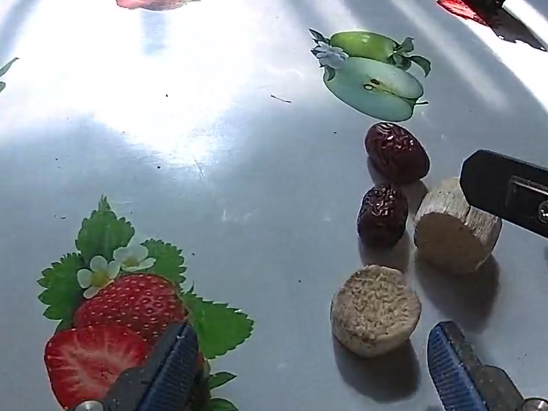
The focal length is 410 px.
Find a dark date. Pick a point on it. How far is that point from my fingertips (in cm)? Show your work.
Where the fingertips would meet: at (312, 325), depth ≈ 13.1 cm
Dark date: at (383, 210), depth ≈ 15.3 cm
Forward = object depth - fingertip depth = 15.3 - 13.1 = 2.2 cm
Right of the fingertips ≈ 2.7 cm
Down from the fingertips ≈ -3.8 cm
Distance = sqrt(forward^2 + right^2 + down^2) = sqrt(2.2^2 + 2.7^2 + (-3.8)^2) = 5.2 cm
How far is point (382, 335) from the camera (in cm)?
12.1
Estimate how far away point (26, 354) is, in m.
0.112
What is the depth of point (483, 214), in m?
0.140
